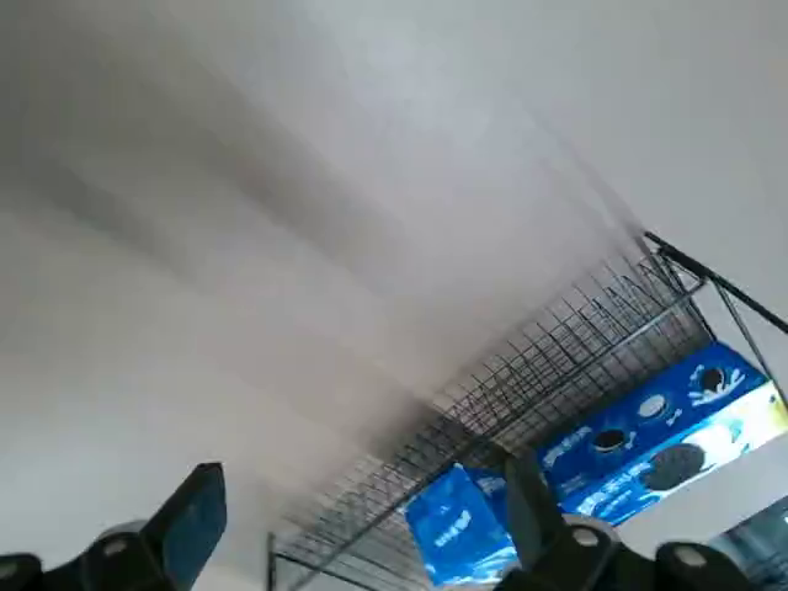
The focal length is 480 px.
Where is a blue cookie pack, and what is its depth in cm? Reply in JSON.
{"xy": [685, 424], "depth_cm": 33.9}
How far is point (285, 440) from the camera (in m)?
0.37
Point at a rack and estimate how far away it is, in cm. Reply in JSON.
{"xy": [628, 319], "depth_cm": 36.0}
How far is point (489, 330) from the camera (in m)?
0.35
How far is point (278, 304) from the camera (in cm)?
30.8
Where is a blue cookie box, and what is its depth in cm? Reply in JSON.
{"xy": [666, 406], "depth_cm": 35.5}
